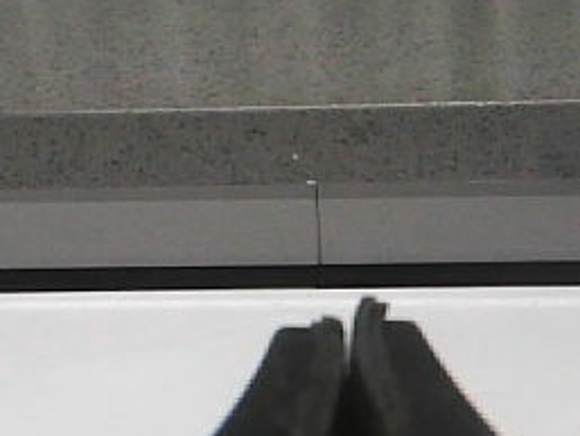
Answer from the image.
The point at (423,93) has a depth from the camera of fifty-one centimetres.
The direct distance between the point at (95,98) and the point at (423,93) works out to sixteen centimetres.
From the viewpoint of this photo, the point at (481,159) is fifty-one centimetres away.
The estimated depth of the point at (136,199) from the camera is fifty-five centimetres.
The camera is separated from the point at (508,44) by fifty-eight centimetres.
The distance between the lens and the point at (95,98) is fifty-four centimetres.
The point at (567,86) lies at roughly fifty-one centimetres from the camera.
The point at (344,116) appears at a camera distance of fifty-one centimetres.
